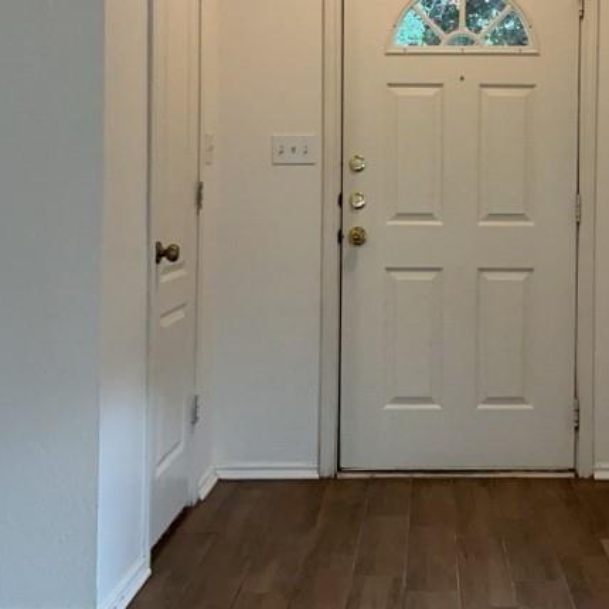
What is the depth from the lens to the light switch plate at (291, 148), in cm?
432.2
